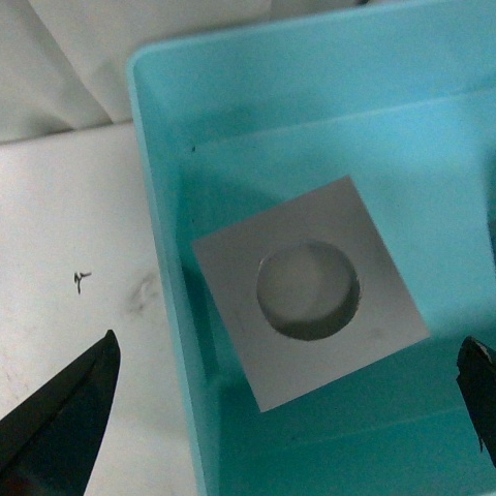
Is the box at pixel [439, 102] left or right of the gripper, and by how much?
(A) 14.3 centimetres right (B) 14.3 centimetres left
A
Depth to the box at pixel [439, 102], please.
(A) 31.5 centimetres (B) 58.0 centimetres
A
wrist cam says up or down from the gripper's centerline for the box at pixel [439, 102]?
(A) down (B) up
B
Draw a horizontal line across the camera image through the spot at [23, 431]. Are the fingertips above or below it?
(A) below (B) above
B
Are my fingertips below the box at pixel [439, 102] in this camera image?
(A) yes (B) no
A
